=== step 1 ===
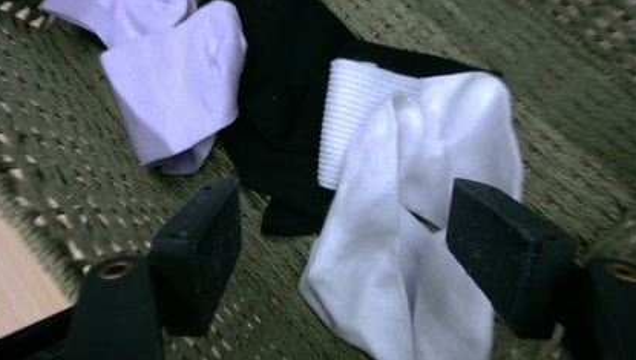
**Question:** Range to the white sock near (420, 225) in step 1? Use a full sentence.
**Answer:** The white sock near (420, 225) in step 1 has a depth from the camera of 7.9 inches.

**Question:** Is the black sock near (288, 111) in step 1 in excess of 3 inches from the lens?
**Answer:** Yes.

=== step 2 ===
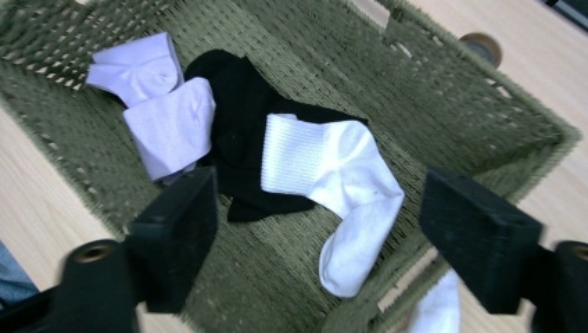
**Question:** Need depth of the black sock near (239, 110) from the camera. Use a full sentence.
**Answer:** The black sock near (239, 110) is at a depth of 12.1 inches.

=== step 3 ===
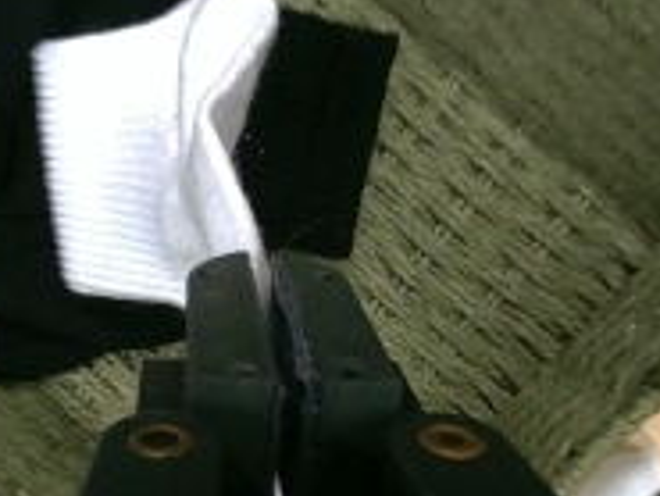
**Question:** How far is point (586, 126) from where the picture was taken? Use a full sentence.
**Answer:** From where the picture was taken, point (586, 126) is about 10.4 inches away.

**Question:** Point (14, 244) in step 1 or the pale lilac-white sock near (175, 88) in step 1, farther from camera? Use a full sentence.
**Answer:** Between point (14, 244) in step 1 and the pale lilac-white sock near (175, 88) in step 1, the more distant from the lens is point (14, 244) in step 1.

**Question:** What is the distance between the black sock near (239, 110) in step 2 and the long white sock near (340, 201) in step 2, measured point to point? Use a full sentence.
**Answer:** The distance separating the black sock near (239, 110) in step 2 and the long white sock near (340, 201) in step 2 is roughly 5.4 inches.

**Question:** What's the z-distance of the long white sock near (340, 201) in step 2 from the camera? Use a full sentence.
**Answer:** The estimated depth of the long white sock near (340, 201) in step 2 from the camera is 11.7 inches.

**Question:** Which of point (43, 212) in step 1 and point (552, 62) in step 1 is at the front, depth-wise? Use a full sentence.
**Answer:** In the depth comparison of point (43, 212) in step 1 and point (552, 62) in step 1, the closer one is point (43, 212) in step 1.

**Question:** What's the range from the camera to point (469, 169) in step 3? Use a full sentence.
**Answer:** Point (469, 169) in step 3 is at a depth of 10.3 inches.

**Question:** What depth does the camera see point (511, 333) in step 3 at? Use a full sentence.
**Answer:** The photo places point (511, 333) in step 3 at a depth of 10.5 inches.

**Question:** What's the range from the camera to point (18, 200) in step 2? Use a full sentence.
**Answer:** Along the camera's viewing axis, point (18, 200) in step 2 is 13.7 inches out.

